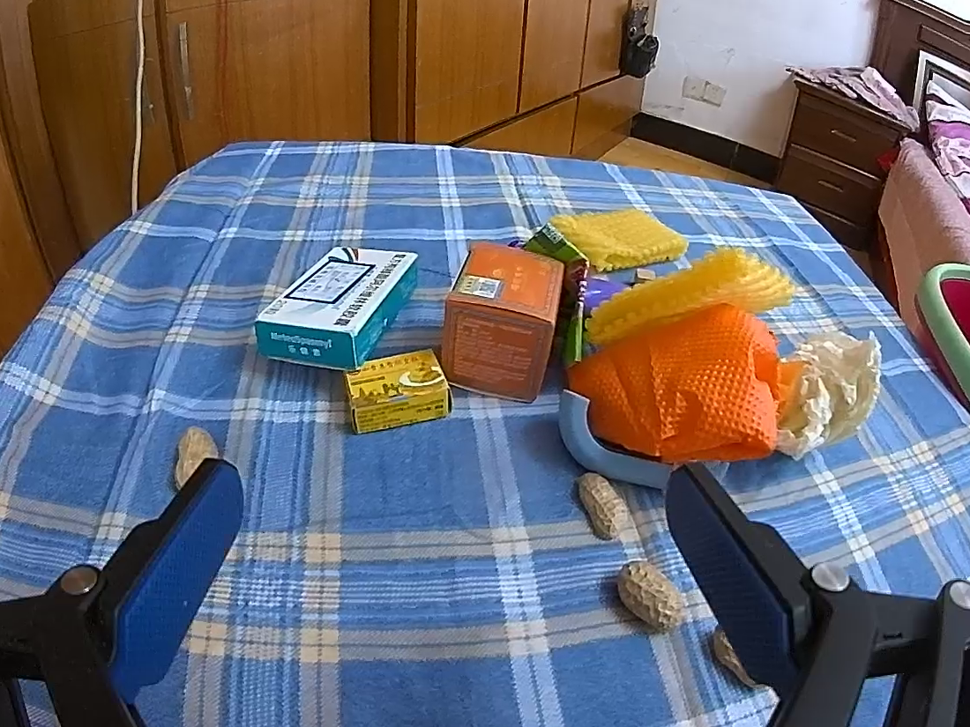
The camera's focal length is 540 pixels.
Is the horizontal gap from the teal box at (x=337, y=308) to the right edge bigger than half the image width?
A) no
B) yes
=> B) yes
If the camera turned away from the teal box at (x=337, y=308) by mistake, from which edge of the view would the teal box at (x=337, y=308) leave, right or left?
A) left
B) right
=> A) left
